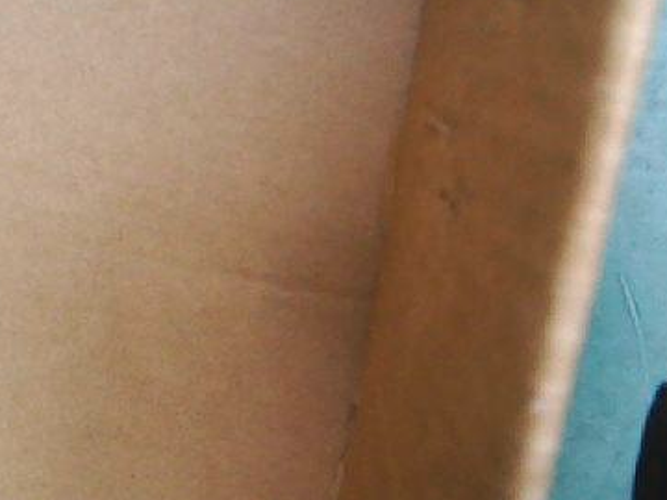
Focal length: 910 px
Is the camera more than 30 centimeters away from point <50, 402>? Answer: Nope
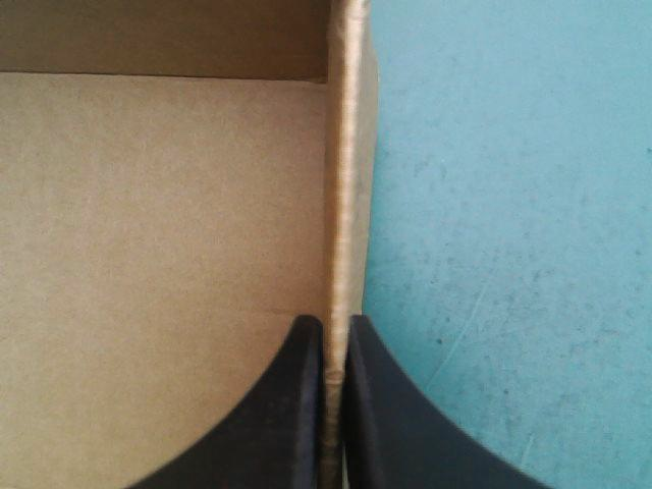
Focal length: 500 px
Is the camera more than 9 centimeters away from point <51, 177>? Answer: Yep
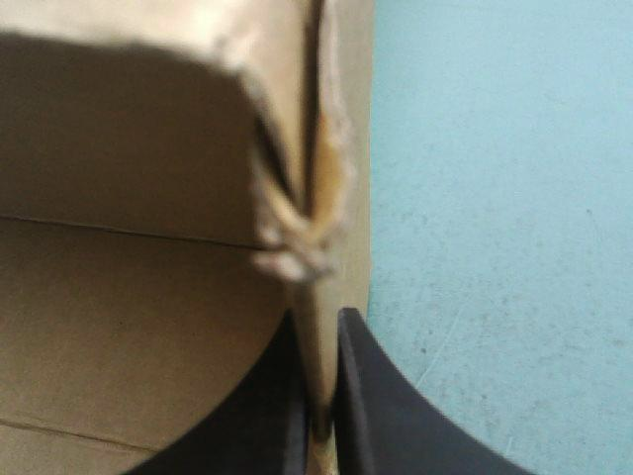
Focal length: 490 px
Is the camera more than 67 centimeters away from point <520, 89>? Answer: Nope
